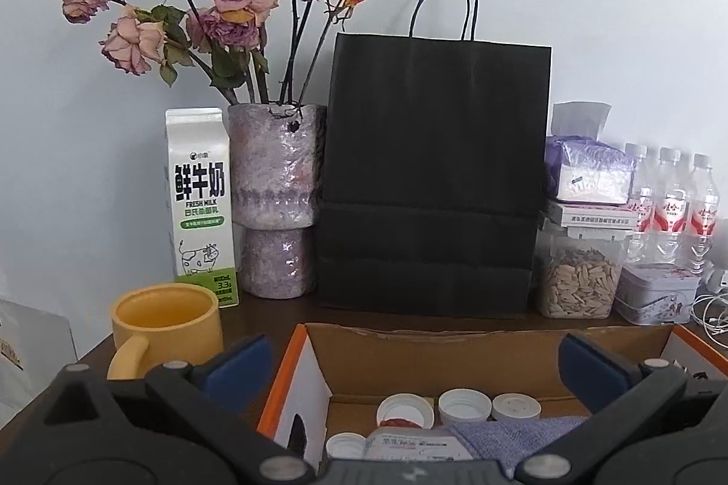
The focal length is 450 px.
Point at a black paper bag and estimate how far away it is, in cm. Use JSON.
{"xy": [434, 179], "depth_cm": 50.7}
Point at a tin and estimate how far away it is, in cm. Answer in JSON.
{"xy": [657, 293], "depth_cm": 50.5}
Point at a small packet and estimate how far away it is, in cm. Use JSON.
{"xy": [416, 447], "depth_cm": 22.0}
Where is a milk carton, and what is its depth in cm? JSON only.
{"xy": [200, 203], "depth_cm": 45.5}
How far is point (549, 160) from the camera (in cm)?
49.5
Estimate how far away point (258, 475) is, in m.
0.056
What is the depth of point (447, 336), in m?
0.336
